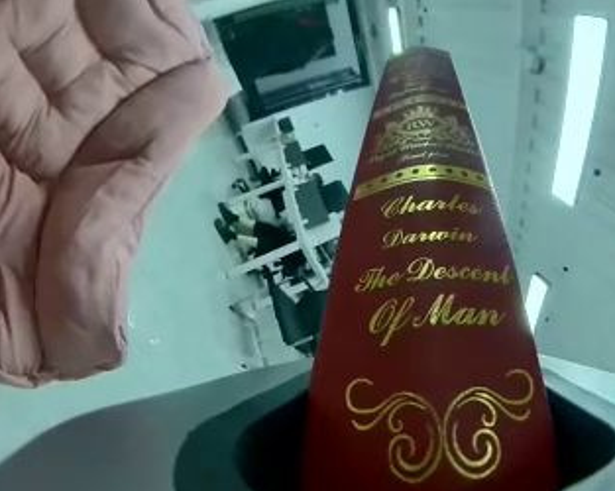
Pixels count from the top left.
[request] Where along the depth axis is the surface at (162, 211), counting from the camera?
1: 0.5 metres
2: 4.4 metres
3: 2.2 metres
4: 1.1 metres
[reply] 3
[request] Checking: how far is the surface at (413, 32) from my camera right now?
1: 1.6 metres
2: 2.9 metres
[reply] 2
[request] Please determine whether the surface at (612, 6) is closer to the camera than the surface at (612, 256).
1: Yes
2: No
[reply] 1
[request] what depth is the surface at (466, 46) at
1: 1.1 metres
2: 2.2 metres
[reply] 2
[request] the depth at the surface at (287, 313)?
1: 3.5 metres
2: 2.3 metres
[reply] 2
